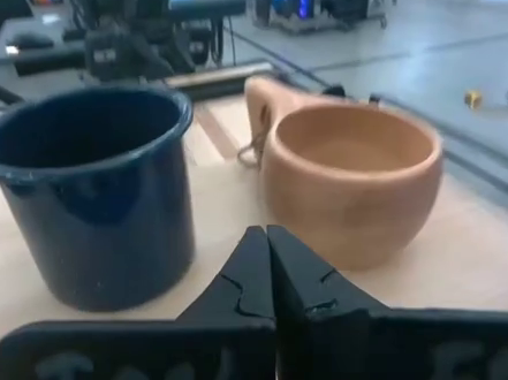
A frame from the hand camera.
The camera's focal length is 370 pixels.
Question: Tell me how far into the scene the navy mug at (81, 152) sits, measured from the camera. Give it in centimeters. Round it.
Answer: 22

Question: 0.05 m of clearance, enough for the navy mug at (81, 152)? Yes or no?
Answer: No

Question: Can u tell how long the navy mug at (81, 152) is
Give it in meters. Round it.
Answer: 0.12

